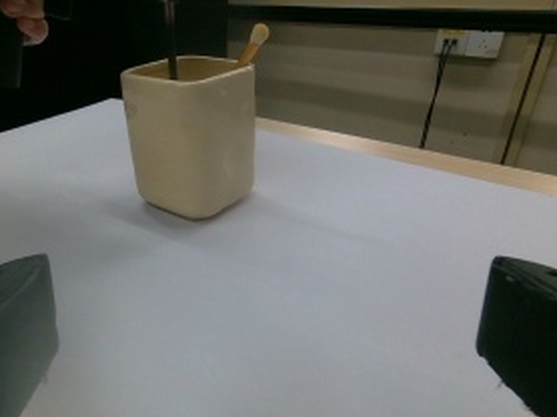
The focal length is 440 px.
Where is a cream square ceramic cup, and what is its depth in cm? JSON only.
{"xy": [193, 113], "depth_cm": 29.9}
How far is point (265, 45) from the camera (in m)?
1.60
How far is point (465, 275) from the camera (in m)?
0.28
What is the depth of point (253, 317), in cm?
25.4
